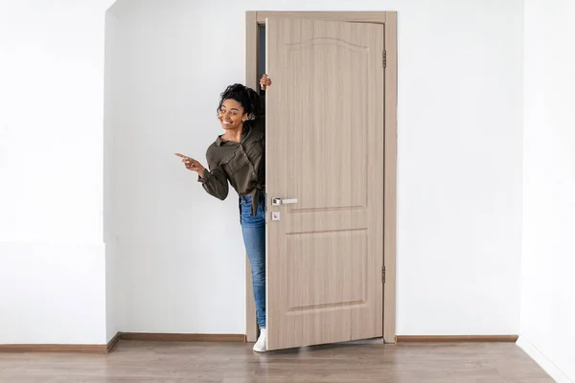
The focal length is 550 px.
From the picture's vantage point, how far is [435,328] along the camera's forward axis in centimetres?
359

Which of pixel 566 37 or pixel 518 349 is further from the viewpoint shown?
pixel 518 349

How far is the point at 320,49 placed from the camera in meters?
3.34

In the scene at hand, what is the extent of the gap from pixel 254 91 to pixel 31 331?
2025 millimetres

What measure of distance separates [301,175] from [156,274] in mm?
1172

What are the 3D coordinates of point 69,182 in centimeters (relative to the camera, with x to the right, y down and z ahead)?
(-135, -6, 340)

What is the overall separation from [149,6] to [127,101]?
0.62 m

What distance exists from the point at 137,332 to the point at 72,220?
855 millimetres

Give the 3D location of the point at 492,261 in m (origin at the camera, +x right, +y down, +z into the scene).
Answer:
(1.33, 0.46, 3.57)

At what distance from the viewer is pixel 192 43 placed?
3.54 metres

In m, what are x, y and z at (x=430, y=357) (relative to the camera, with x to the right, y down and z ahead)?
(0.86, 1.00, 3.31)

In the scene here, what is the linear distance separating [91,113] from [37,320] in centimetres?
132

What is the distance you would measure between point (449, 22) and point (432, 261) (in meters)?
1.54

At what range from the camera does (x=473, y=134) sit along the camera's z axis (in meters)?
3.54

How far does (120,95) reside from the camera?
3.56 metres

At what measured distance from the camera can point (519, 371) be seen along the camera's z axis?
309 centimetres

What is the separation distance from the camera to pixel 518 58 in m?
3.51

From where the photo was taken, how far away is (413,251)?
357cm

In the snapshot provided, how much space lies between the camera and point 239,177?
3365 millimetres

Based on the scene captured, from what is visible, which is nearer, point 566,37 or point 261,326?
point 566,37
